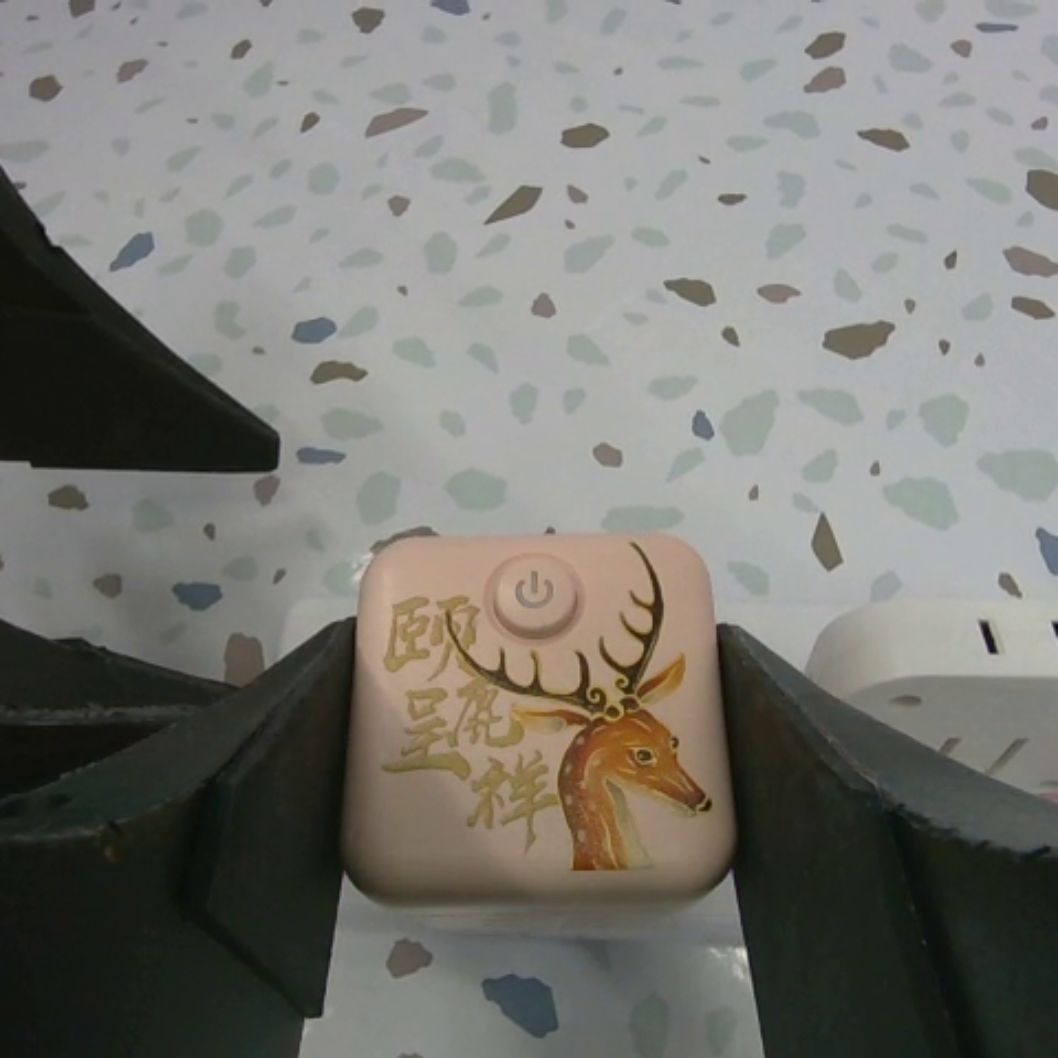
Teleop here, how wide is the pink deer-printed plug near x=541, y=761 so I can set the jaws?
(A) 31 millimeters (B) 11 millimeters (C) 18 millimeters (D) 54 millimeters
D

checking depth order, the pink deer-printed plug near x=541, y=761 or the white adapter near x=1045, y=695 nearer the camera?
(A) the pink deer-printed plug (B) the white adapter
A

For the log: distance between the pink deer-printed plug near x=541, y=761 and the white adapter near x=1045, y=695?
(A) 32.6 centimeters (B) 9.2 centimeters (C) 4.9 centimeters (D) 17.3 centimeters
B

